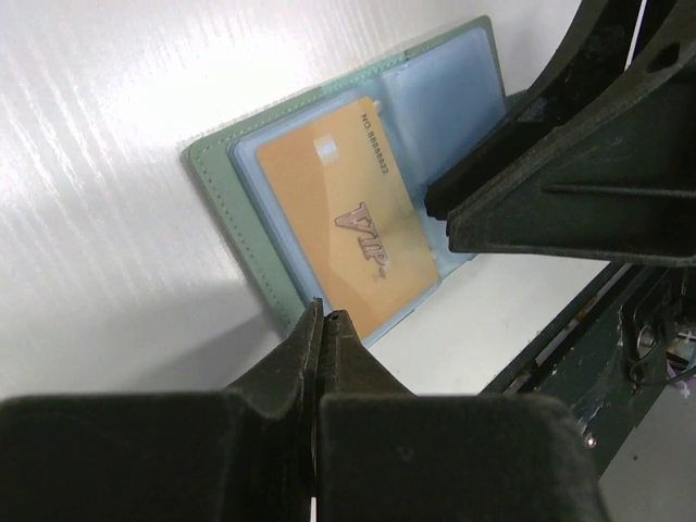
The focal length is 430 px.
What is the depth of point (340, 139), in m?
0.161
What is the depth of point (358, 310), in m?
0.171
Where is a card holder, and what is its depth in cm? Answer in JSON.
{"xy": [436, 95], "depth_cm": 18.6}
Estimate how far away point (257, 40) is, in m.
0.150
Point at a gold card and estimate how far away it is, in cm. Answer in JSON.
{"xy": [332, 171], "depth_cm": 16.0}
